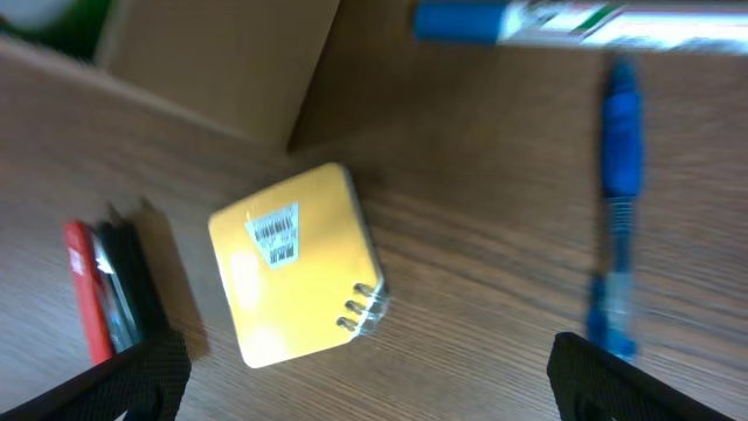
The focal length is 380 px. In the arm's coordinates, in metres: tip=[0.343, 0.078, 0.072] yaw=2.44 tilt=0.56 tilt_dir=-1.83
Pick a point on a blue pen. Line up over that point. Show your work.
Blue pen: at (622, 147)
Spot straight below the gripper: (418, 297)
Offset right in the image ≈ 0.083 m
Offset up in the image ≈ 0.062 m
Image right, in the arm's axes = (cos(yaw), sin(yaw)) = (cos(2.44), sin(2.44)) = (-0.764, 0.645)
Image up, in the arm's axes = (-sin(yaw), cos(yaw)) = (-0.645, -0.764)
Move = offset right × image right + offset up × image up = 0.083 × (-0.764, 0.645) + 0.062 × (-0.645, -0.764) = (-0.103, 0.006) m
Goal = tip + move = (0.343, 0.078) + (-0.103, 0.006) = (0.240, 0.084) m
Length of the move = √((-0.103)² + 0.006²) = 0.103 m
Lined up before moving (within 0.02 m)? 0.103 ≥ 0.02, so no
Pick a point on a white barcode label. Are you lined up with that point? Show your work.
White barcode label: at (271, 228)
Spot straight below the gripper: (418, 297)
Offset right in the image ≈ -0.068 m
Offset up in the image ≈ 0.031 m
Image right, in the arm's axes = (cos(yaw), sin(yaw)) = (cos(2.44), sin(2.44)) = (-0.764, 0.645)
Image up, in the arm's axes = (-sin(yaw), cos(yaw)) = (-0.645, -0.764)
Move = offset right × image right + offset up × image up = -0.068 × (-0.764, 0.645) + 0.031 × (-0.645, -0.764) = (0.032, -0.068) m
Goal = tip + move = (0.343, 0.078) + (0.032, -0.068) = (0.375, 0.010) m
Length of the move = √(0.032² + (-0.068)²) = 0.075 m
Lined up (within 0.02 m)? 0.075 ≥ 0.02, so no
